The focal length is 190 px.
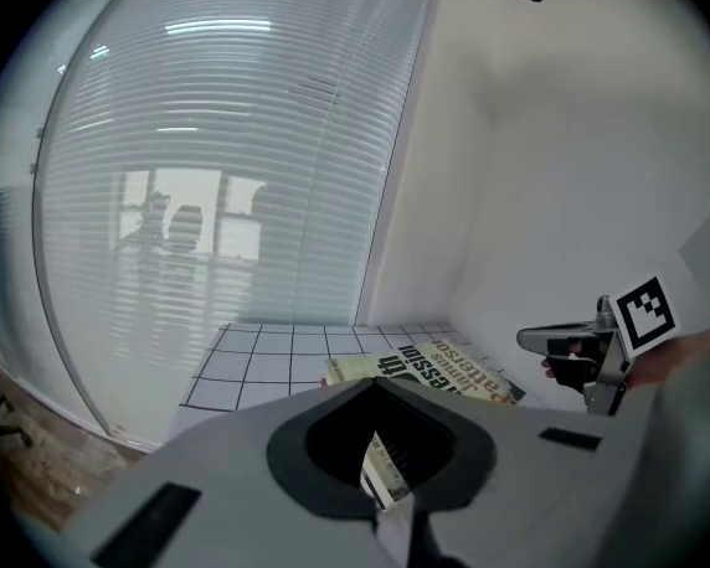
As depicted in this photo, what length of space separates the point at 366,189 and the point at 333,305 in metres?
0.277

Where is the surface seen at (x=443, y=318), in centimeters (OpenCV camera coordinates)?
(27.3, 10.5, 53.4)

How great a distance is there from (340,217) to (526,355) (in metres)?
0.508

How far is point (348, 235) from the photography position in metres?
0.406

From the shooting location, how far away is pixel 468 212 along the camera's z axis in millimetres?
444

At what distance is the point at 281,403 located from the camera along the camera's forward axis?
7.5 centimetres

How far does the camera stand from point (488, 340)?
0.396 meters

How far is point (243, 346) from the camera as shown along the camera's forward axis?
0.977 ft

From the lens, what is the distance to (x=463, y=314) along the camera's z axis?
1.578ft

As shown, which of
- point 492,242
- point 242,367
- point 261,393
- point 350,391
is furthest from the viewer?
point 492,242

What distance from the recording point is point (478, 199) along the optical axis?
44.0cm

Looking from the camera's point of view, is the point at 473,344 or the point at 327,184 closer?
the point at 327,184

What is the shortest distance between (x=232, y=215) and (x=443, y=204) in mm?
474

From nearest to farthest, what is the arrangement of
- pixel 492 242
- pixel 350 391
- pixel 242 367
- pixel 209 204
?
pixel 350 391 → pixel 242 367 → pixel 209 204 → pixel 492 242

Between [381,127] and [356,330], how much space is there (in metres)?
0.467

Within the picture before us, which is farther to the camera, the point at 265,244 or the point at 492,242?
the point at 492,242

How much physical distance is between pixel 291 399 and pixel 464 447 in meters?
0.076

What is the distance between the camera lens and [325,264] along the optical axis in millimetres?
413

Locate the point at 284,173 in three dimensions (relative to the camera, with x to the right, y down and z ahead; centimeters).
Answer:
(-14.0, -22.0, 33.3)

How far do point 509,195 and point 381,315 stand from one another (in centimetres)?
45.5

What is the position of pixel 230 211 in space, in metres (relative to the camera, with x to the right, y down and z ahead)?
(-0.247, -0.144, 0.325)

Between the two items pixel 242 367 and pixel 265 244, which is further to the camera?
pixel 265 244

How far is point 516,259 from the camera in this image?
0.346 meters
